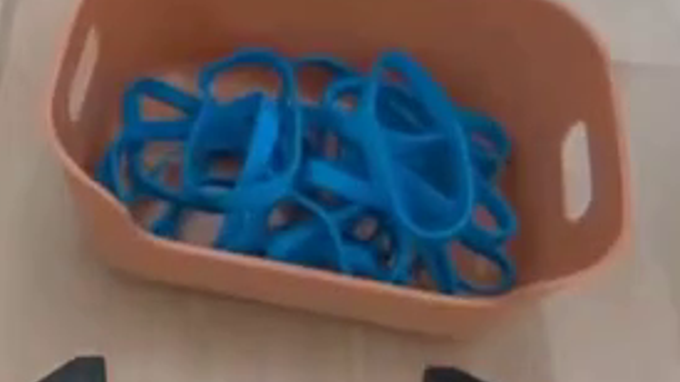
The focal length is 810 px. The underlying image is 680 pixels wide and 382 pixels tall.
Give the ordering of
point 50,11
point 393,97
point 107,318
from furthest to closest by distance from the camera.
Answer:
point 50,11 → point 393,97 → point 107,318

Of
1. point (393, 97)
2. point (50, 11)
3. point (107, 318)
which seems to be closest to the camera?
point (107, 318)

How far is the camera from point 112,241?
21.4cm

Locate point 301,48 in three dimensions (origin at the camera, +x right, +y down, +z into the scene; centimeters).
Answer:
(-1.4, -4.8, 27.7)

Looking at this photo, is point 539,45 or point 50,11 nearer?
point 539,45

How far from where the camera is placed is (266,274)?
0.708 feet

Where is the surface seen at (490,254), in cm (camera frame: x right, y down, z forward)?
(4.4, 2.0, 25.7)

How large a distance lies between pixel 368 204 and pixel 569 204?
60mm

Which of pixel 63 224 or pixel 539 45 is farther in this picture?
pixel 539 45

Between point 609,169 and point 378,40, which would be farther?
point 378,40

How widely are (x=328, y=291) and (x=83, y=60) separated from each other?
95 millimetres

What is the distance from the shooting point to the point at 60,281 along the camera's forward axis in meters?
0.234

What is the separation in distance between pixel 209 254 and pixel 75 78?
0.063 metres

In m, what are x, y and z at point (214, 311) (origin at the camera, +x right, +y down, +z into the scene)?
(-0.039, 0.037, 0.242)

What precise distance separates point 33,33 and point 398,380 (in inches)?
6.93

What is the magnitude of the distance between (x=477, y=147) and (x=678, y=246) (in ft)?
0.268

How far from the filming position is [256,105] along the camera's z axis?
0.814ft

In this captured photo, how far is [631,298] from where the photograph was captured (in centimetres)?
28.5

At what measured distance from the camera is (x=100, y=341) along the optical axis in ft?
0.743

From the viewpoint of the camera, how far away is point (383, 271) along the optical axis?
24.1cm

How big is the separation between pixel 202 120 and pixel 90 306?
0.065 m

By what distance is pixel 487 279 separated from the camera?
264 millimetres

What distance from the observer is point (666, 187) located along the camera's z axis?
1.038ft
